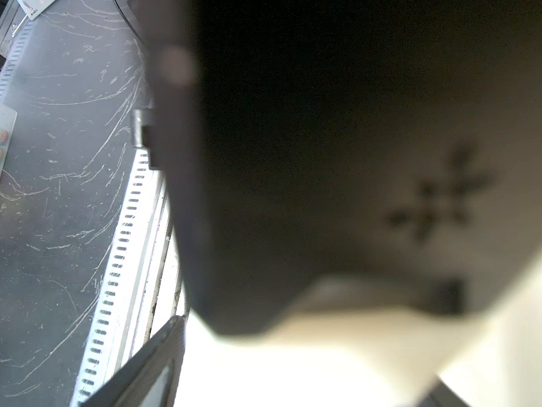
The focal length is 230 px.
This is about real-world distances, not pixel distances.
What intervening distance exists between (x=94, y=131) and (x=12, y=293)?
0.251 meters

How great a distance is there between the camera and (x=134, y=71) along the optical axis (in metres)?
0.388

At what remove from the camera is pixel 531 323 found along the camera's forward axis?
0.220m

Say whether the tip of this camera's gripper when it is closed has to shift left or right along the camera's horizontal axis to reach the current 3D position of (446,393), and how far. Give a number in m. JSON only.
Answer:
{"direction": "right", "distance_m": 0.048}

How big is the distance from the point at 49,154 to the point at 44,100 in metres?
0.109

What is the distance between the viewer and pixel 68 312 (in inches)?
12.20

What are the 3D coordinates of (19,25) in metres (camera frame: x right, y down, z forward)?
(-0.533, -0.349, 0.476)

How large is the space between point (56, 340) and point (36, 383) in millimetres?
51

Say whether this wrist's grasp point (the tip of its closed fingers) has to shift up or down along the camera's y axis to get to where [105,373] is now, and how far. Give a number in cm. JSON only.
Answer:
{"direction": "down", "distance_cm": 14.5}

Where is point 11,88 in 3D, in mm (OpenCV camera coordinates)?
(-501, -208, 436)

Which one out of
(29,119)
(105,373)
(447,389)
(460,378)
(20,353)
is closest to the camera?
(447,389)

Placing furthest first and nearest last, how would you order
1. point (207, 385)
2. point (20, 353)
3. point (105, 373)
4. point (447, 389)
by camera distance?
point (20, 353) → point (105, 373) → point (207, 385) → point (447, 389)

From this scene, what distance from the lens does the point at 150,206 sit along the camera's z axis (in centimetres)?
32.4

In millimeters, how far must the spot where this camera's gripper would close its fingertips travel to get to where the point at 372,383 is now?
64

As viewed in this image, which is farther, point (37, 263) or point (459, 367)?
point (37, 263)

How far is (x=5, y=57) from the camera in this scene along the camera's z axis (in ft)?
1.510

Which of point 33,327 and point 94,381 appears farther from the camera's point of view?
point 33,327

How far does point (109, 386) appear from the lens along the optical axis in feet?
0.208

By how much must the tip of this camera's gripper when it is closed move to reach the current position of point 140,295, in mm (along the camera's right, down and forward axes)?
(-170, 62, 201)

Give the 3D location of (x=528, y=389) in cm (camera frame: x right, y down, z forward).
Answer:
(23.6, 15.9, 21.0)

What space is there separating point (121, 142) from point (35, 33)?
354 millimetres

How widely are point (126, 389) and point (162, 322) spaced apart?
26.0cm

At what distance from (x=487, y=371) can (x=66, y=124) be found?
64.5 cm

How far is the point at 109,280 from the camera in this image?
12.20 inches

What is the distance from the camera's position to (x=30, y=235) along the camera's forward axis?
13.86 inches

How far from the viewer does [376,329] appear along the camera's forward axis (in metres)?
0.145

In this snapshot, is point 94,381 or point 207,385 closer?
point 207,385
